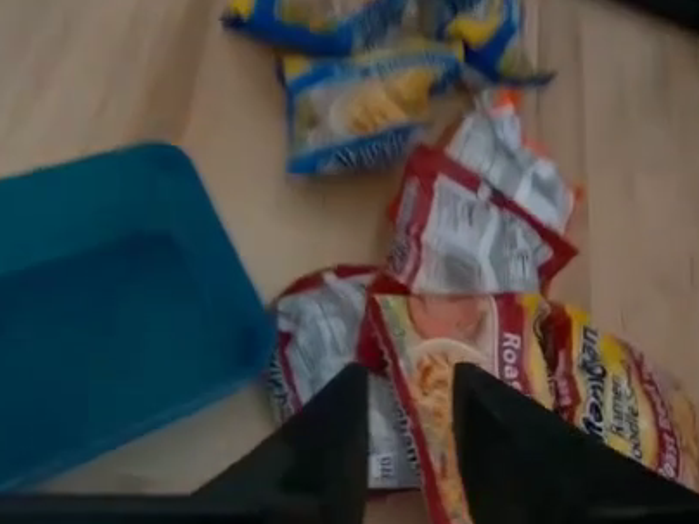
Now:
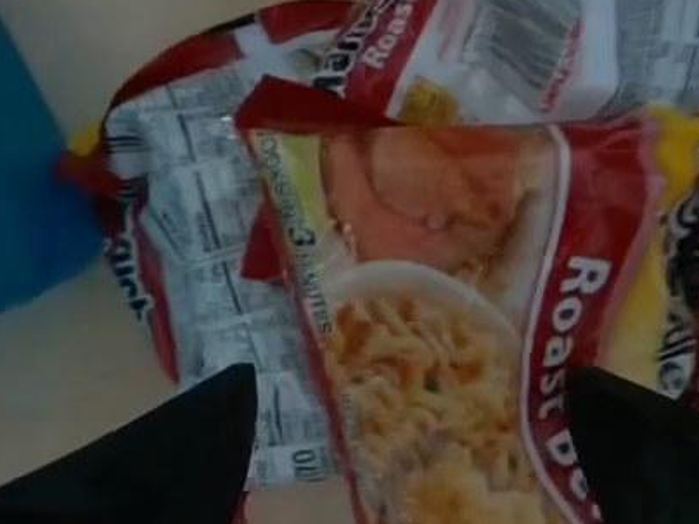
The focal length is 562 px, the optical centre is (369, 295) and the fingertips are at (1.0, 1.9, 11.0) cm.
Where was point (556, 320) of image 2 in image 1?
[505, 358]
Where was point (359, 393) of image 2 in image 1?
[428, 400]
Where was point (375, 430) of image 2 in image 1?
[438, 416]
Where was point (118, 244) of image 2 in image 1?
[272, 366]
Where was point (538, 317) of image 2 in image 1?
[498, 356]
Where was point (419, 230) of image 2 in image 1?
[447, 326]
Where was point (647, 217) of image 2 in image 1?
[527, 323]
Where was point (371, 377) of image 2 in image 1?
[433, 391]
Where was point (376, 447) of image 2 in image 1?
[439, 424]
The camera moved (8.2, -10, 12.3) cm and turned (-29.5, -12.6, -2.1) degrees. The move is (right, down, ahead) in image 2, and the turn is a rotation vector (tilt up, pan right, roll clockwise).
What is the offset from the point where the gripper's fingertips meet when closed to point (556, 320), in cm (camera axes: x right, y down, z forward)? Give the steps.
Match in image 1: (505, 358)
Lens distortion: small
With the camera's turn undone = (505, 358) rotated by (29.5, 12.6, 2.1) degrees = (669, 55)
Shift in y = 55 - 320 = -265 px
Pixels from centre = 55 - 295 = -240 px
Depth = (focal length * move down - pixels from centre * move ahead) / shift = (562 * (-10) - (-240) * 12.3) / (-265) = (-5620 - (-2952)) / (-265) = -2668 / (-265) = 10.1 cm
Right of the camera = (x - centre x) * depth / focal length = (556 - 369) * 10.1 / 562 = 3.4 cm
Down from the camera = (y - centre y) * depth / focal length = (320 - 295) * 10.1 / 562 = 0.4 cm
Offset = (right, down, depth) - fingertips = (3.4, 0.4, 10.1) - (1.0, 1.9, 11.0) = (2.4, -1.5, -0.9) cm
If I closed now, would that point be between the fingertips? maybe
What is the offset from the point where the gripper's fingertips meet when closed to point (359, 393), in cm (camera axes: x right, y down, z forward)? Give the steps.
Match in image 1: (428, 400)
Lens distortion: small
With the camera's turn undone = (428, 400) rotated by (29.5, 12.6, 2.1) degrees = (567, 104)
Shift in y = 104 - 393 = -289 px
Pixels from centre = 104 - 295 = -191 px
Depth = (focal length * move down - pixels from centre * move ahead) / shift = (562 * (-10) - (-191) * 12.3) / (-289) = (-5620 - (-2349.3)) / (-289) = -3270.7 / (-289) = 11.3 cm
Right of the camera = (x - centre x) * depth / focal length = (359 - 369) * 11.3 / 562 = -0.2 cm
Down from the camera = (y - centre y) * depth / focal length = (393 - 295) * 11.3 / 562 = 2.0 cm
Offset = (right, down, depth) - fingertips = (-0.2, 2.0, 11.3) - (1.0, 1.9, 11.0) = (-1.2, 0.1, 0.3) cm
If I closed now, would that point be between the fingertips? yes
